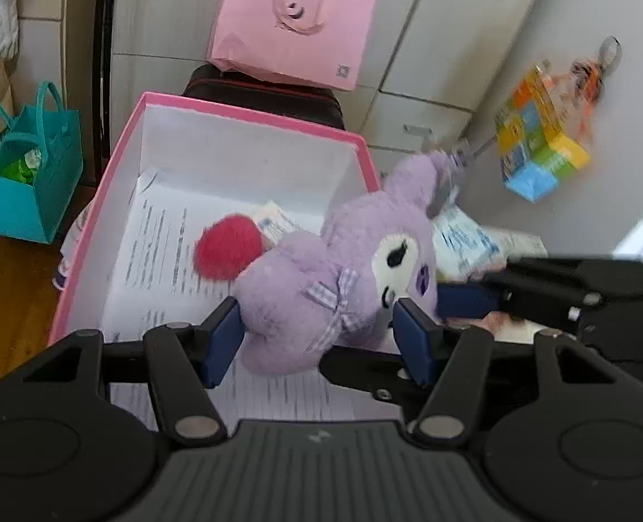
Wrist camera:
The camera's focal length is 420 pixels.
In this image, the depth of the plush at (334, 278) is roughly 6 inches.
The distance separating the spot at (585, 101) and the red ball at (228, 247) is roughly 33 inches.
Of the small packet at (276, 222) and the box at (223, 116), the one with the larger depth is the small packet.
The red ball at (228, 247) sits 13 inches from the camera.
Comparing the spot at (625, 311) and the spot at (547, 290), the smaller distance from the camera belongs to the spot at (625, 311).
